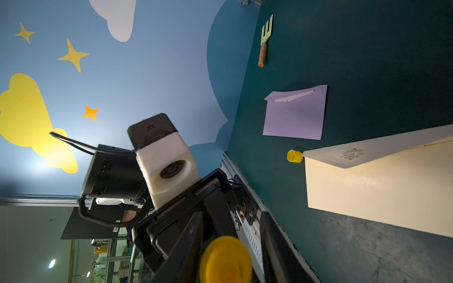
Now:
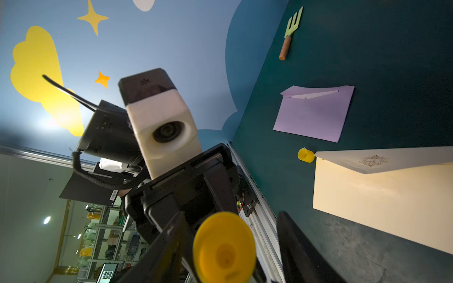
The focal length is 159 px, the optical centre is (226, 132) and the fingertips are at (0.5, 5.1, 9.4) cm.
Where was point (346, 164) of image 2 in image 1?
[329, 160]
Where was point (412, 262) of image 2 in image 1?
[401, 246]
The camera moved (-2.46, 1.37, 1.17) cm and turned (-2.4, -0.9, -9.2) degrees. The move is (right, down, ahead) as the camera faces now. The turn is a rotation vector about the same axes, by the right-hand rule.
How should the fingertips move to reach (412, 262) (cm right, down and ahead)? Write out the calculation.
Match in image 1: (401, 246)
Lens distortion: small
Without the rotation = (401, 246) rotated by (2.4, 0.9, 9.2) degrees = (381, 264)
Disparity in x = 381 − 412 = -31 px
Pixels from centre = 381 − 226 = 155 px
Depth = (focal length × move right − pixels from centre × move ahead) / disparity = (159 × (-2.46) − 155 × 1.17) / (-31) = (-391.14 − 181.35) / (-31) = -572.49 / (-31) = 18.5 cm
Right of the camera ≈ 21.6 cm
Down from the camera ≈ 14.2 cm
Offset = (right, down, depth) − fingertips = (21.6, 14.2, 18.5) − (0.5, 5.1, 9.4) = (21.1, 9.1, 9.1) cm
Between the fingers? no
